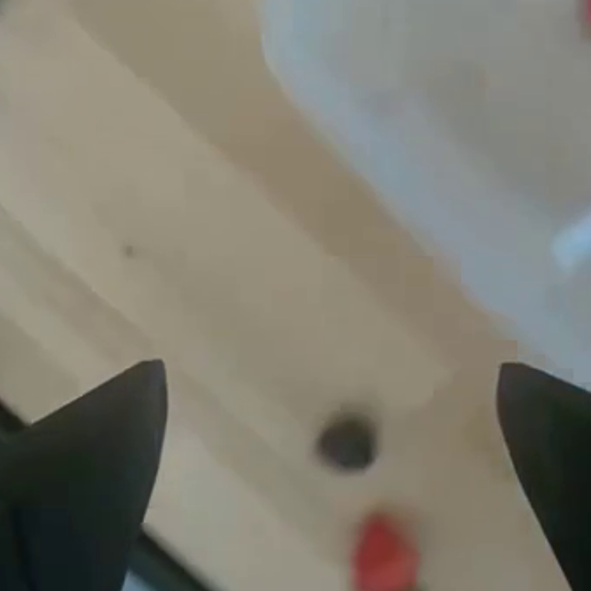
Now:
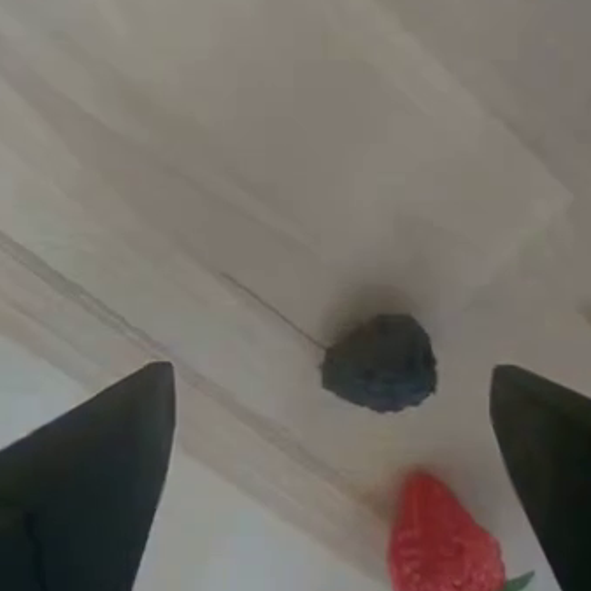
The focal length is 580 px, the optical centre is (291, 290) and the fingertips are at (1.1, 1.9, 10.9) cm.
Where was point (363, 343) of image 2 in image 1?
[340, 434]
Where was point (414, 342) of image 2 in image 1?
[367, 437]
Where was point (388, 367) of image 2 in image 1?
[350, 448]
